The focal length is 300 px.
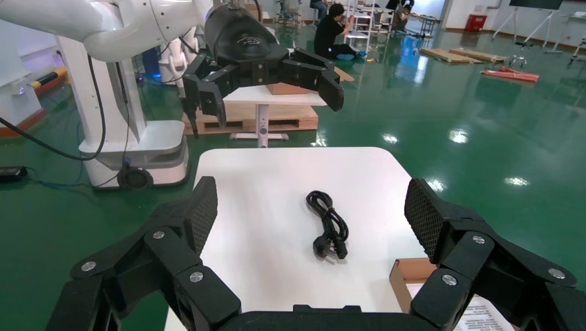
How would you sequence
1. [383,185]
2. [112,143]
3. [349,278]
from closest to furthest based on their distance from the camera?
1. [349,278]
2. [383,185]
3. [112,143]

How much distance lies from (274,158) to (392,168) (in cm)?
36.1

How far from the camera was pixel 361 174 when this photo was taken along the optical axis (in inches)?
34.56

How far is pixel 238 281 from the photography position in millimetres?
571

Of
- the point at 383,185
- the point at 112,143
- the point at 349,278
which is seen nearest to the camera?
the point at 349,278

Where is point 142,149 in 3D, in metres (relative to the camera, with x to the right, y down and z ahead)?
(-0.963, -0.124, 1.899)

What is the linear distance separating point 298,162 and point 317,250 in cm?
36.1

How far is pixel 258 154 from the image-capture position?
37.84 inches

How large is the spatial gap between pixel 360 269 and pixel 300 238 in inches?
5.62

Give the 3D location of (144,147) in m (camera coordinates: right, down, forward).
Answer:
(-0.961, -0.139, 1.920)

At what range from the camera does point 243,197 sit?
0.780 metres

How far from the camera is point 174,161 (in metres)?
2.027

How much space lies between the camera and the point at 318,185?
0.832 metres

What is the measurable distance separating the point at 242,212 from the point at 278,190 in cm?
12.4

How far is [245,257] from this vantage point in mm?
620

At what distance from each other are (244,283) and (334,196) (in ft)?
1.089

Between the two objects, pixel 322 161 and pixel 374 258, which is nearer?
pixel 374 258

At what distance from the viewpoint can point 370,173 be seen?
0.883m

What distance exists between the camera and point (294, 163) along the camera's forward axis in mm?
924

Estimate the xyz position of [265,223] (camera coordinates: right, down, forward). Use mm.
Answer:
(-70, 126, 703)

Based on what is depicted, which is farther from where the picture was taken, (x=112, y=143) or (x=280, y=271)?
(x=112, y=143)

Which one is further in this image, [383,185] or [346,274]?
[383,185]

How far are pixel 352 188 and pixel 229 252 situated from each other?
37.1 centimetres
